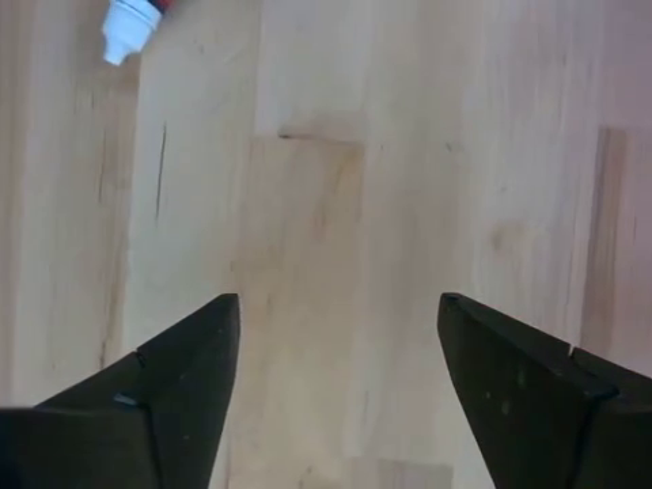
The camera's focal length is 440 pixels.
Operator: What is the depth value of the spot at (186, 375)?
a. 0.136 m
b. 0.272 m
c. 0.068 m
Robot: c. 0.068 m
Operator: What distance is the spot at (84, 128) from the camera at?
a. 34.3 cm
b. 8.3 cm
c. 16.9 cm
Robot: c. 16.9 cm
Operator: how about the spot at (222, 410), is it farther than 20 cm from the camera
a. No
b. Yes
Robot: a. No
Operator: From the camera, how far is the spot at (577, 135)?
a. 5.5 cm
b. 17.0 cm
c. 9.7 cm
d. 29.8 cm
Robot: b. 17.0 cm
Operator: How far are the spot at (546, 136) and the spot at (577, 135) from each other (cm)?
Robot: 1.2 cm
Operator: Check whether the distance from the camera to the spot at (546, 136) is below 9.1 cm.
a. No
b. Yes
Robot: a. No
